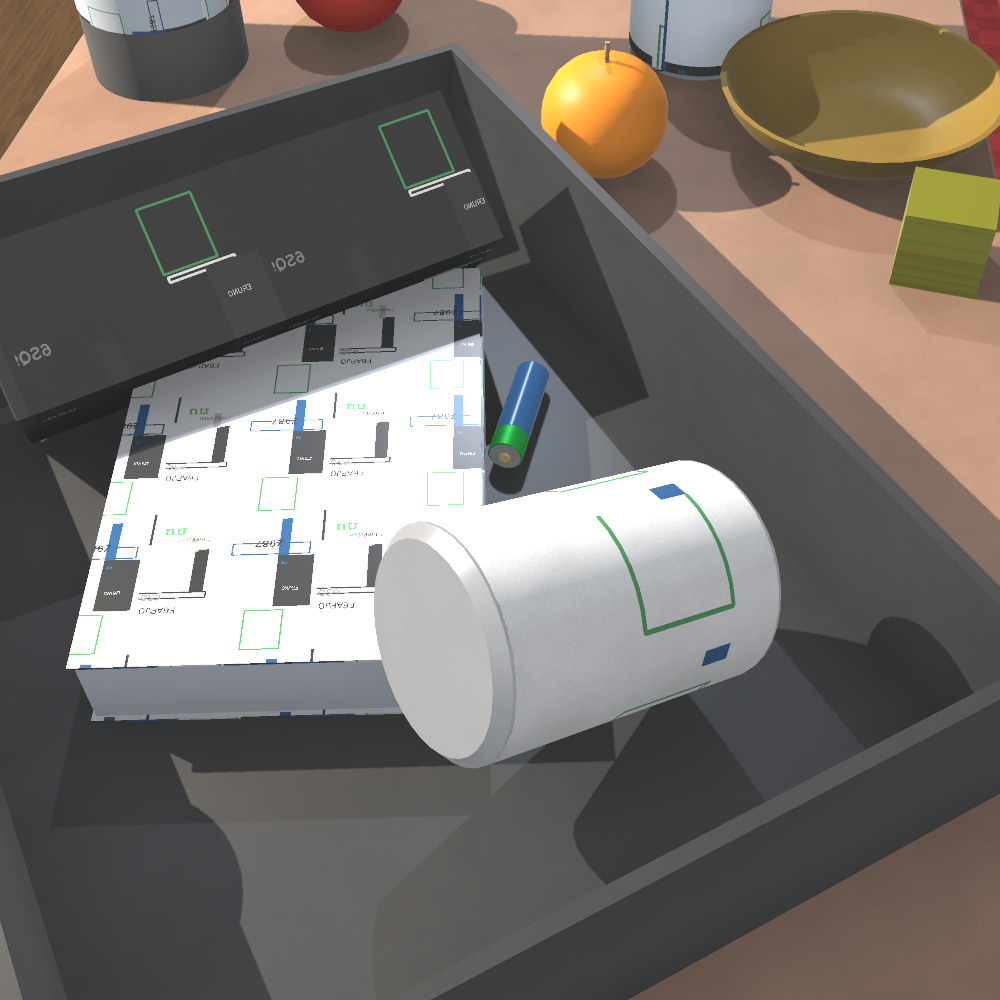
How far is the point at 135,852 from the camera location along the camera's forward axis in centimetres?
42.7

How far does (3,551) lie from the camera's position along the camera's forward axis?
0.513 m

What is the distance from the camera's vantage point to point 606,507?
39.5 cm

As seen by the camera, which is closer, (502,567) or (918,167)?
(502,567)

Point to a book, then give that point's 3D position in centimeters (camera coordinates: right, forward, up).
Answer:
[280,511], at (-8.0, 47.9, -0.4)

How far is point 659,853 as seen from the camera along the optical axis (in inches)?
16.64

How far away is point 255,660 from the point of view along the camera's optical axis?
1.430ft

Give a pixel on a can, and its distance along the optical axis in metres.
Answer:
(573,607), 0.368 metres

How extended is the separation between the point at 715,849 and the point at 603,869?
0.082m

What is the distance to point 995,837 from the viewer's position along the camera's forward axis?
42.7 centimetres

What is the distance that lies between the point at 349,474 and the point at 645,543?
144 mm

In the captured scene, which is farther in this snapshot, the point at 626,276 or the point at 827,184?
the point at 827,184

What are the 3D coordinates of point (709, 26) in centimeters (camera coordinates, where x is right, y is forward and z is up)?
(11.1, 70.1, 25.1)

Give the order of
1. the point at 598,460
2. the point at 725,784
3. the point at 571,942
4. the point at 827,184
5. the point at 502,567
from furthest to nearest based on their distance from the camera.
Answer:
the point at 827,184 > the point at 598,460 > the point at 725,784 > the point at 502,567 > the point at 571,942

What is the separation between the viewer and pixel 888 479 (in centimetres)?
43.0

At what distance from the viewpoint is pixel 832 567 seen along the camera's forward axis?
476 millimetres

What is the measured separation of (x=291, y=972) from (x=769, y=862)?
0.148 meters

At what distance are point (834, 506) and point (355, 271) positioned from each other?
0.208 m

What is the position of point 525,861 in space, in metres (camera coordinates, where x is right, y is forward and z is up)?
(0.008, 0.422, -0.115)
